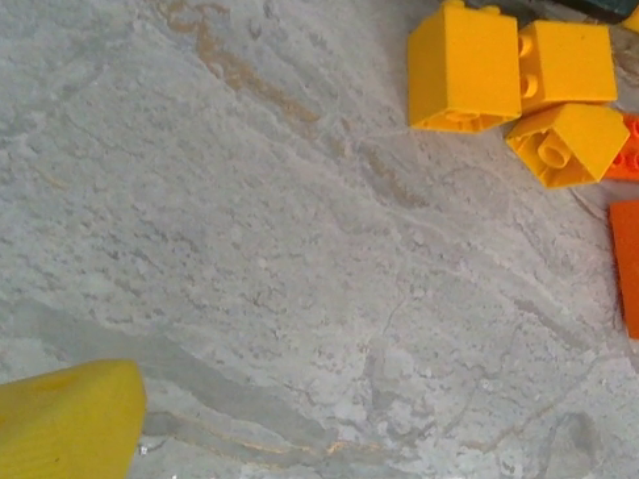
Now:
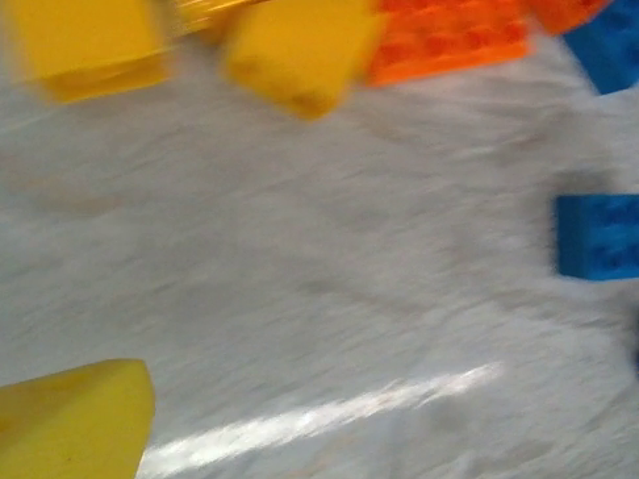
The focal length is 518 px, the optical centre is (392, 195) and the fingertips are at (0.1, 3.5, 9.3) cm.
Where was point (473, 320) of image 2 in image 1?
[614, 368]
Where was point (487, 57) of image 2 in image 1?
out of view
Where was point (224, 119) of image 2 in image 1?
[498, 169]
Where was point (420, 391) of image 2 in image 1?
[571, 411]
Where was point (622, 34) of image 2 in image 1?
out of view
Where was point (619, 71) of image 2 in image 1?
out of view
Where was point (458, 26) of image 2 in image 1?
out of view
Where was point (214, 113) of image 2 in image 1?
[496, 163]
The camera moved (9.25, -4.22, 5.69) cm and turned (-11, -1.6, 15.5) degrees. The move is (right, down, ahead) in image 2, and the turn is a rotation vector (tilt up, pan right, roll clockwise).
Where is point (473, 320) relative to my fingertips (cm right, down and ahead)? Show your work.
Match in image 1: (614, 368)
Lens distortion: small
Corrected for the turn = (614, 368) rotated by (11, 1.6, -15.5) degrees = (648, 201)
Disparity in x = 648 - 473 = 175 px
Pixels from centre = 648 - 392 = 256 px
Depth = (focal length · move right - pixels from centre · move ahead) / disparity = (518 · 9.25 - 256 · 5.69) / 175 = (4791.5 - 1456.64) / 175 = 3334.86 / 175 = 19.1 cm
Right of the camera = (x - centre x) · depth / focal length = (473 - 392) · 19.1 / 518 = 3.0 cm
Down from the camera = (y - centre y) · depth / focal length = (320 - 195) · 19.1 / 518 = 4.6 cm
From the fingertips = (right, down, depth) - fingertips = (3.0, 4.6, 19.1) - (0.1, 3.5, 9.3) = (2.9, 1.1, 9.8) cm
Between the fingers? no
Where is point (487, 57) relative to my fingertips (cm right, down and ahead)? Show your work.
Match in image 1: out of view, so can't triangulate
Estimated depth ≈ 17.9 cm
Right of the camera = (x - centre x) · depth / focal length = (487 - 392) · 17.9 / 518 = 3.3 cm
Down from the camera = (y - centre y) · depth / focal length = (57 - 195) · 17.9 / 518 = -4.8 cm
From the fingertips = (right, down, depth) - fingertips = (3.3, -4.8, 17.9) - (0.1, 3.5, 9.3) = (3.2, -8.3, 8.6) cm
Between the fingers? no
